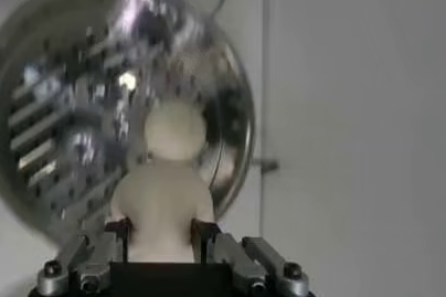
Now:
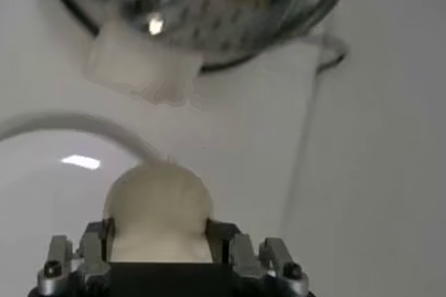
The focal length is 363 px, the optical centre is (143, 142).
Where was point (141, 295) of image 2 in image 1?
on the gripper
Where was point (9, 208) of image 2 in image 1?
out of view
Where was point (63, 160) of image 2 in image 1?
out of view
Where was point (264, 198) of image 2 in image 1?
out of view
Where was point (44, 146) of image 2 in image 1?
out of view
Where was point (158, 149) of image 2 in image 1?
hidden
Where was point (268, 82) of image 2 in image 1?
hidden
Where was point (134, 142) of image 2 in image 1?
hidden
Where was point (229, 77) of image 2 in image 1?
hidden
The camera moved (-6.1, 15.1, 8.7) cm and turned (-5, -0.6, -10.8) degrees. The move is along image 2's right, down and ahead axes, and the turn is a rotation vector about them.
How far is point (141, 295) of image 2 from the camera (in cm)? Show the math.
Match in image 1: it moves with the camera, so can't triangulate
Depth ≈ 14.0 cm
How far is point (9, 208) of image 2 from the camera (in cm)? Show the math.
Match in image 1: out of view, so can't triangulate
Depth ≈ 43.7 cm
